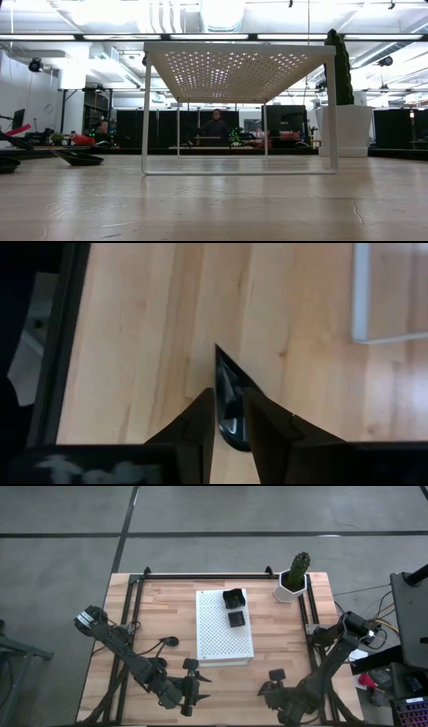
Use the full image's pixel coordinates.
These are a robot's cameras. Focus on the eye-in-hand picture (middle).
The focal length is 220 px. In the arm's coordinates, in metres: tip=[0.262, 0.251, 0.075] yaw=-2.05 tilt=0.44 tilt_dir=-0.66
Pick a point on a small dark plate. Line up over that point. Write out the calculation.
Small dark plate: pixel (229, 400)
Going straight down, the gripper lands at: (219, 390)
Offset right in the picture ≈ 0.009 m
Offset up in the picture ≈ -0.008 m
Picture right, in the arm's axes = (cos(yaw), sin(yaw)) = (cos(-2.05), sin(-2.05)) = (-0.461, -0.887)
Picture up, in the arm's axes = (-sin(yaw), cos(yaw)) = (0.887, -0.461)
Move = offset right * picture right + offset up * picture up = 0.009 * (-0.461, -0.887) + (-0.008) * (0.887, -0.461) = (-0.011, -0.004) m
Goal = tip + move = (0.262, 0.251) + (-0.011, -0.004) = (0.251, 0.247) m
Length of the move = sqrt((-0.011)^2 + (-0.004)^2) = 0.012 m
Lined up before moving (within 0.02 m)? 0.012 < 0.02, so yes
